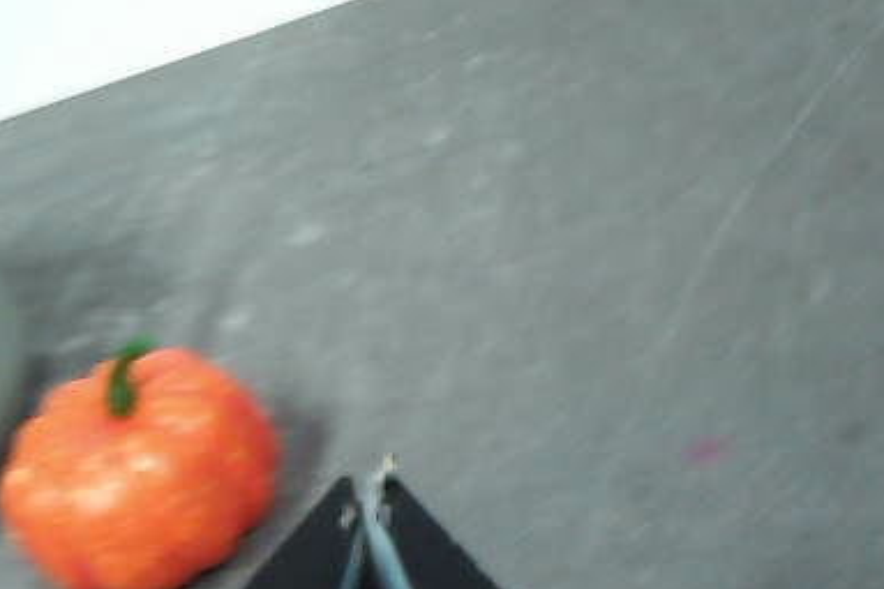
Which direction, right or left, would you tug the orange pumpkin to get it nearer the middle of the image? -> Right.
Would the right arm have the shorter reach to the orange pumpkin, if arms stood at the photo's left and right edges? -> No.
